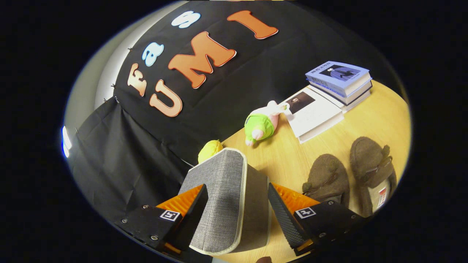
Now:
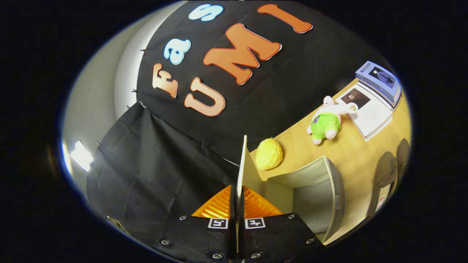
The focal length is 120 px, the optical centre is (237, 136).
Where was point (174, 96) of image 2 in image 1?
[142, 95]
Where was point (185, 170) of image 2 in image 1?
[143, 166]
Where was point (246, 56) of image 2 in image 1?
[203, 63]
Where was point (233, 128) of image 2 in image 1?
[189, 129]
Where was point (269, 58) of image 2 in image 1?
[222, 64]
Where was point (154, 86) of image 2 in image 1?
[128, 83]
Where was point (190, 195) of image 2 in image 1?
[146, 190]
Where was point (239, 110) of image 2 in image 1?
[193, 112]
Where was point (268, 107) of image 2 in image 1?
[218, 111]
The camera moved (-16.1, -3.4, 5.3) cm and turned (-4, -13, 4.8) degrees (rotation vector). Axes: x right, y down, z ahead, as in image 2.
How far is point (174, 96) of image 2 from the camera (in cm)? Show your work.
Match in image 1: (142, 95)
Lens distortion: too large to triangulate
Depth ~ 83.1 cm
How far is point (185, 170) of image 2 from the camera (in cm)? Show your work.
Match in image 1: (143, 166)
Lens distortion: too large to triangulate
Depth ~ 94.3 cm
